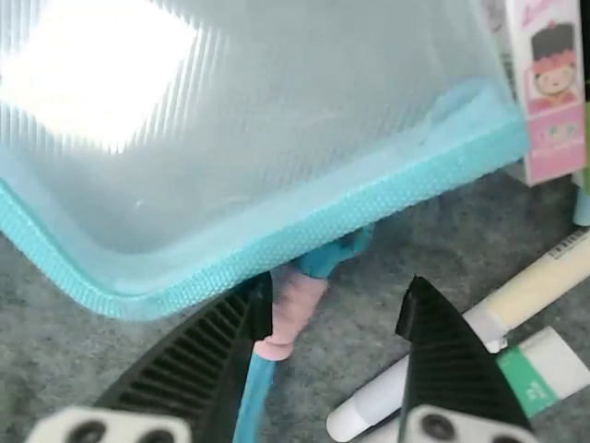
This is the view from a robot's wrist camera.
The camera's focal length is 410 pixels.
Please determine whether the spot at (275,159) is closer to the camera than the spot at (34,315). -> Yes
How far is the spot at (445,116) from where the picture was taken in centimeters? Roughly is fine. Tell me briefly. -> Around 11 cm.
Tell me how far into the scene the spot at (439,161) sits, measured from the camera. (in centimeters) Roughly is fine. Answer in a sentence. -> It's about 10 cm away.
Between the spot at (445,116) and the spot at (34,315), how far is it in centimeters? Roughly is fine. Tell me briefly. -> Estimated: 14 cm.
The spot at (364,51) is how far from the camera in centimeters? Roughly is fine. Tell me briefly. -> About 11 cm from the camera.
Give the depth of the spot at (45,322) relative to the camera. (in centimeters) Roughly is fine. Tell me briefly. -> Approximately 14 cm.
